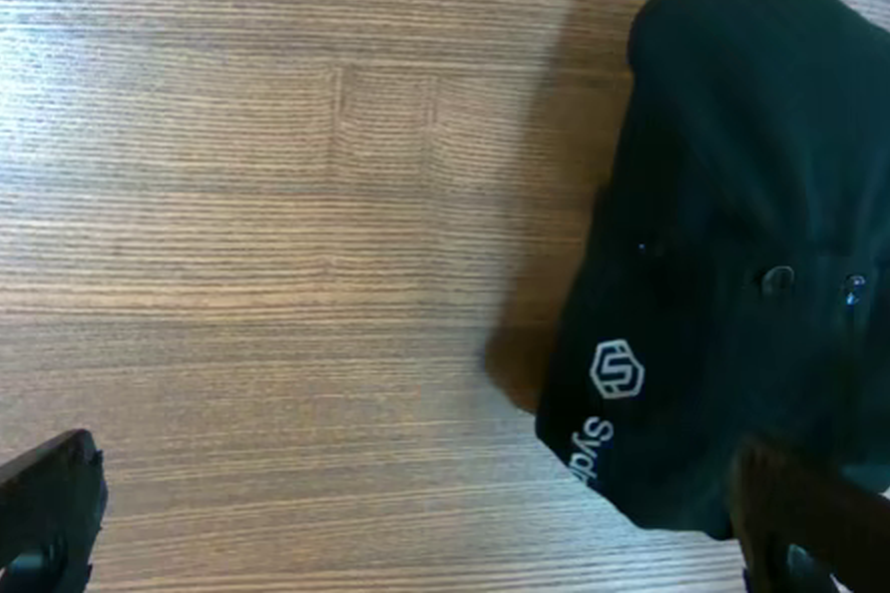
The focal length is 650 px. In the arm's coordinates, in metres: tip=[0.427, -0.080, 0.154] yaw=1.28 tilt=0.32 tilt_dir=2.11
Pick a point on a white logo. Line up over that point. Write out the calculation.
White logo: pixel (614, 369)
Where the gripper would land: (328, 226)
Offset right in the picture: about 0.104 m
Offset up in the picture: about -0.051 m
Picture right, in the arm's axes = (cos(yaw), sin(yaw)) = (cos(1.28), sin(1.28)) = (0.287, 0.958)
Picture up, in the arm's axes = (-sin(yaw), cos(yaw)) = (-0.958, 0.287)
Move = offset right * picture right + offset up * picture up = 0.104 * (0.287, 0.958) + (-0.051) * (-0.958, 0.287) = (0.079, 0.085) m
New position = tip + move = (0.427, -0.080) + (0.079, 0.085) = (0.506, 0.005) m
Distance to move = sqrt(0.079^2 + 0.085^2) = 0.116 m
Lined up already (within 0.02 m)? 0.116 >= 0.02, so no
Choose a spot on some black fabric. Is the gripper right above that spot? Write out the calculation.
Black fabric: pixel (828, 181)
Where the gripper would land: (328, 226)
Offset right in the picture: about 0.180 m
Offset up in the picture: about 0.022 m
Picture right, in the arm's axes = (cos(yaw), sin(yaw)) = (cos(1.28), sin(1.28)) = (0.287, 0.958)
Picture up, in the arm's axes = (-sin(yaw), cos(yaw)) = (-0.958, 0.287)
Move = offset right * picture right + offset up * picture up = 0.180 * (0.287, 0.958) + 0.022 * (-0.958, 0.287) = (0.031, 0.179) m
New position = tip + move = (0.427, -0.080) + (0.031, 0.179) = (0.458, 0.099) m
Distance to move = sqrt(0.031^2 + 0.179^2) = 0.182 m
Lined up (within 0.02 m)? 0.182 >= 0.02, so no
